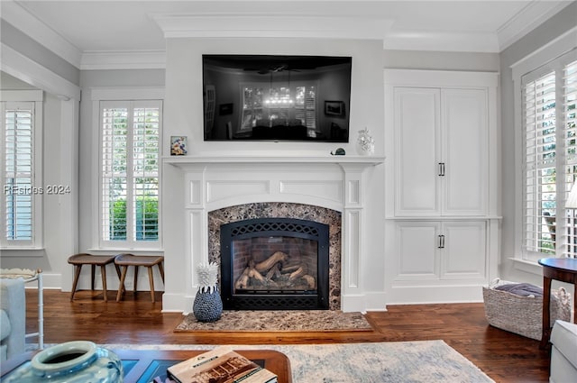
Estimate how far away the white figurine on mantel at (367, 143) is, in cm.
303.1
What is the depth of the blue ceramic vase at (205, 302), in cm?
278.9
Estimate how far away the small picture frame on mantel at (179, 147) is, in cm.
303.3
